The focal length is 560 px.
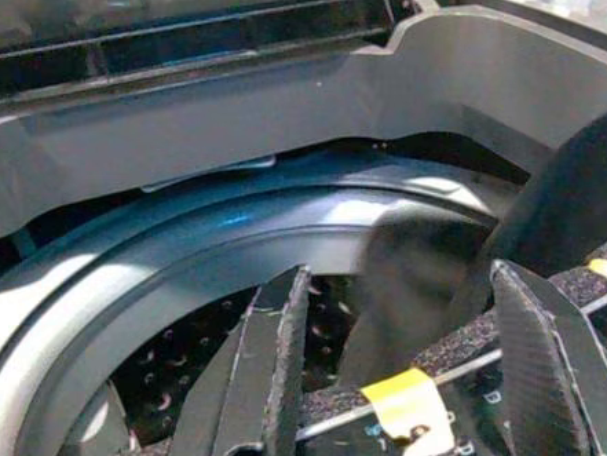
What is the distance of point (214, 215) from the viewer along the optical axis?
0.456 meters

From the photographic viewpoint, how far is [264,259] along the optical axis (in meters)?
0.490

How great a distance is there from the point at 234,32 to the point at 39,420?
0.280m

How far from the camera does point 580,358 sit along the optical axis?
0.254 ft

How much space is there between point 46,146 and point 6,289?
0.101m

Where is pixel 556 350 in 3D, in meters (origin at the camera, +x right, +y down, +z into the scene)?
(0.037, 0.018, 0.080)

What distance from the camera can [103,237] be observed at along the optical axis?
0.424 meters

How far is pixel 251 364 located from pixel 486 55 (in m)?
0.343

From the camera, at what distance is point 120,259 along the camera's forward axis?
0.427 meters

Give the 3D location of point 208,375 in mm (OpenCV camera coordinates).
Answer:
(-14, 21, 82)

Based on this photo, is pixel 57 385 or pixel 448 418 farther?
pixel 57 385

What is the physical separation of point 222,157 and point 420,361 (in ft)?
0.913

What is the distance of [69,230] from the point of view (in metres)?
0.420

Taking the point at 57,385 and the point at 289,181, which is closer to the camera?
the point at 57,385

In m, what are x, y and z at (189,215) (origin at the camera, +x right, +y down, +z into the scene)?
(-0.091, -0.010, 0.450)

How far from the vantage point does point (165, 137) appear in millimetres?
375

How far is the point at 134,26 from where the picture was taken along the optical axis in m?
0.357

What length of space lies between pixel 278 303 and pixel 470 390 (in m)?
0.066

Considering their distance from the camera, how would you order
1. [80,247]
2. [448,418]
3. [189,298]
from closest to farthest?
[448,418]
[80,247]
[189,298]

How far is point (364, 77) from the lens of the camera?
0.391 m

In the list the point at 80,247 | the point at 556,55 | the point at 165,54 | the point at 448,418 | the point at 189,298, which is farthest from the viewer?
the point at 189,298

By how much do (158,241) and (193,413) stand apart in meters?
0.382

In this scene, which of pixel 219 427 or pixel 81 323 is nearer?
pixel 219 427
